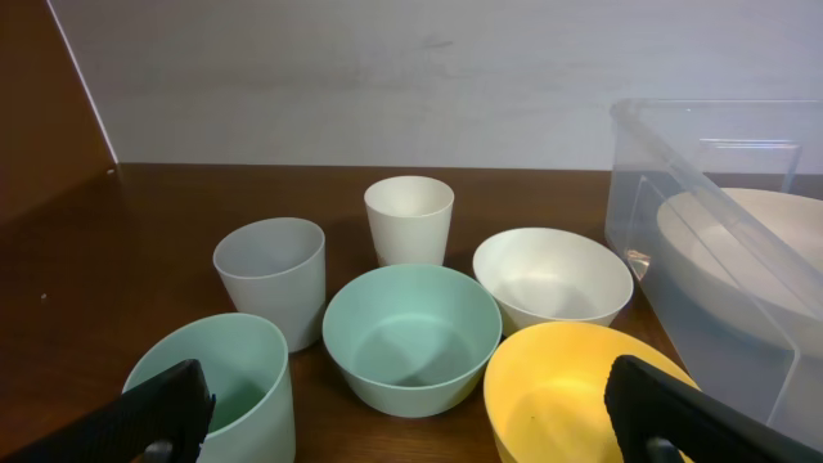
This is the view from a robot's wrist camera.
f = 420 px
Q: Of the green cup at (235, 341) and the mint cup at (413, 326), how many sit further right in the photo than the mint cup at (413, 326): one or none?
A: None
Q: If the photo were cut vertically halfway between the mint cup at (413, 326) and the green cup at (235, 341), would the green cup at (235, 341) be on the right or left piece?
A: Left
